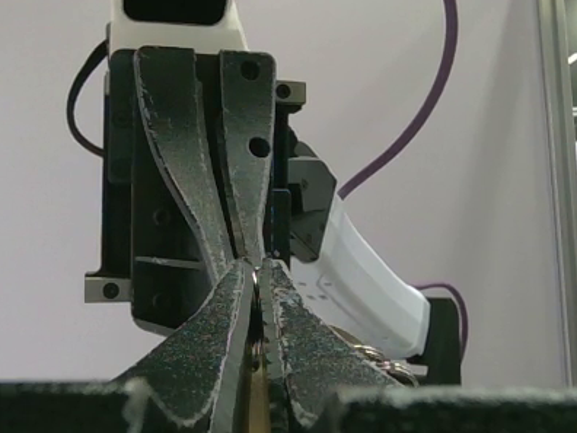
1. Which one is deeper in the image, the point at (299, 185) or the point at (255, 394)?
the point at (299, 185)
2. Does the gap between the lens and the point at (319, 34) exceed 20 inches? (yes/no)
yes
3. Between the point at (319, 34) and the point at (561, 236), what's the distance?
16.0 inches
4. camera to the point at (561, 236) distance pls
31.9 inches
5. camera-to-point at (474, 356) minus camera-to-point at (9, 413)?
31.6 inches
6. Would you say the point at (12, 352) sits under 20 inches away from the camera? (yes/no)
no
